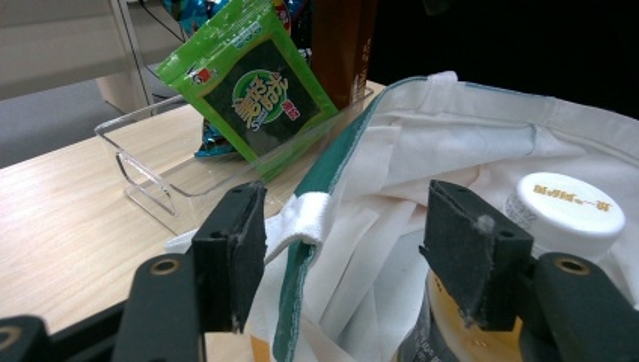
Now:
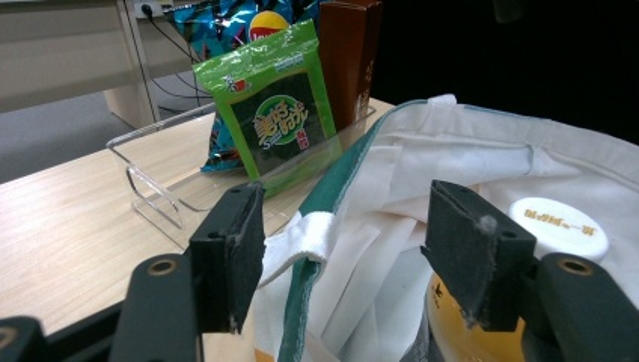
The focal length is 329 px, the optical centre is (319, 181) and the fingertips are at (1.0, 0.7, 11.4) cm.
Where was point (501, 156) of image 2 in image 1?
[503, 135]
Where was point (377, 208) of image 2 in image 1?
[375, 192]
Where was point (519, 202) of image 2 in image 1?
[526, 178]
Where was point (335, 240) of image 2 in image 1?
[331, 222]
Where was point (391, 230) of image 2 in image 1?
[390, 213]
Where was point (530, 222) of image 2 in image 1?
[540, 199]
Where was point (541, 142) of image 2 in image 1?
[544, 121]
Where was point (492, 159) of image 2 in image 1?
[493, 139]
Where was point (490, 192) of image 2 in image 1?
[491, 173]
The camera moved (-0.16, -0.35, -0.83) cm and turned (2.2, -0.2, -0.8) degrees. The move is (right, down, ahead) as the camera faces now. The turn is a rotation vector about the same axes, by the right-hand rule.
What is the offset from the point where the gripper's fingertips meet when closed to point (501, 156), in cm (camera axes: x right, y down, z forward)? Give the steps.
Match in image 1: (503, 135)
Lens distortion: small
With the camera's turn undone = (503, 135) rotated by (-2.2, 0.2, 0.8) degrees = (504, 150)
Shift in y = 150 - 156 = -6 px, too small to triangulate
Depth ≈ 28.7 cm
Right of the camera = (x - centre x) * depth / focal length = (501 - 319) * 28.7 / 329 = 15.9 cm
Down from the camera = (y - centre y) * depth / focal length = (156 - 181) * 28.7 / 329 = -2.2 cm
From the fingertips = (right, down, depth) - fingertips = (15.9, -2.2, 28.7) - (1.0, 0.7, 11.4) = (14.9, -2.9, 17.3) cm
Would closing now pinch that exact spot? no
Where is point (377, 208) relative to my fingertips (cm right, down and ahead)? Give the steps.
Match in image 1: (375, 192)
Lens distortion: small
With the camera's turn undone = (375, 192) rotated by (-2.2, 0.2, 0.8) degrees = (376, 205)
Shift in y = 205 - 208 = -3 px, too small to triangulate
Depth ≈ 29.3 cm
Right of the camera = (x - centre x) * depth / focal length = (377 - 319) * 29.3 / 329 = 5.2 cm
Down from the camera = (y - centre y) * depth / focal length = (208 - 181) * 29.3 / 329 = 2.4 cm
From the fingertips = (right, down, depth) - fingertips = (5.2, 2.4, 29.3) - (1.0, 0.7, 11.4) = (4.2, 1.7, 17.9) cm
Would closing now pinch that exact spot? no
